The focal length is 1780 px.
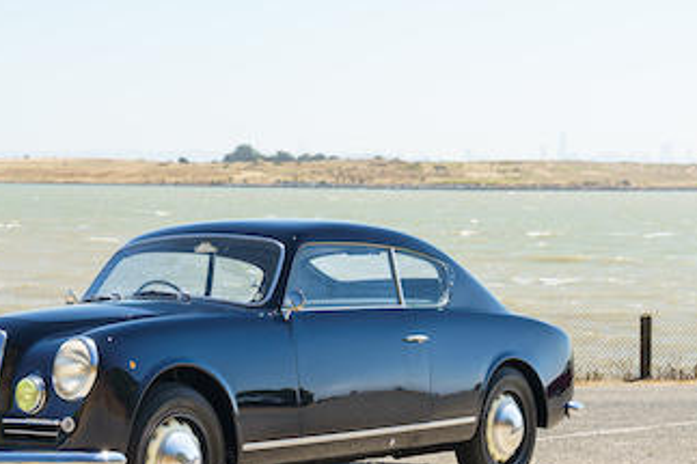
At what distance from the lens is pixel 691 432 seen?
15227 millimetres

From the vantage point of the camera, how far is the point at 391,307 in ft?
35.4

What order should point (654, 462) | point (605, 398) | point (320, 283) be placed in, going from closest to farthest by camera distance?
point (320, 283), point (654, 462), point (605, 398)

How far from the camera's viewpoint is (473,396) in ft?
36.8

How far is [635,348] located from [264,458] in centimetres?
2695

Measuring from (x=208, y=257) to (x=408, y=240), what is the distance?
1.48m

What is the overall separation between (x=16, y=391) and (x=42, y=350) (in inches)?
9.8

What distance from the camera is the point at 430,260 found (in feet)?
37.0

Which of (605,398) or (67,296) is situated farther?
(605,398)

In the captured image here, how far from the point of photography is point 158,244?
1057 cm

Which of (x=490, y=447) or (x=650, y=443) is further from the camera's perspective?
(x=650, y=443)

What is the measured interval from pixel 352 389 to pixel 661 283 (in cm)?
5779

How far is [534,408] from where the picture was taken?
1181 cm

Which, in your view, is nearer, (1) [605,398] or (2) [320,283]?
(2) [320,283]

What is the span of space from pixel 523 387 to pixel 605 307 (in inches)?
1626

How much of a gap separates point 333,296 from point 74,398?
2.11 m

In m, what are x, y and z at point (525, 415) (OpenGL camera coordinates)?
(1.16, -1.20, -11.71)

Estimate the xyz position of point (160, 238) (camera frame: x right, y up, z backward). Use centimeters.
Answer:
(-113, -4, -1062)

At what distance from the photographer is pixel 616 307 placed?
52668mm

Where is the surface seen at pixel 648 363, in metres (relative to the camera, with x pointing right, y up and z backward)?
(4.10, -1.81, -24.59)

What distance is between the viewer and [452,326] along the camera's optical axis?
36.5 ft

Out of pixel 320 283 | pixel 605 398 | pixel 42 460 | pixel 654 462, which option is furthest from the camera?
pixel 605 398

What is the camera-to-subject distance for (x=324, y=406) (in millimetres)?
10099
